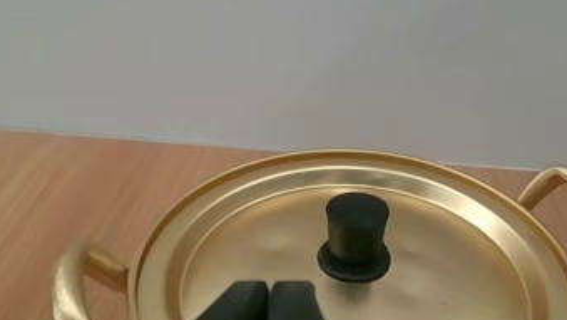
Suppose the image is mirrored across its vertical midline. Is the lid then left or right of centre?
Left.

From the viewpoint of someone facing the lens, which side is the lid on when compared to the knob, right or left?
Left.

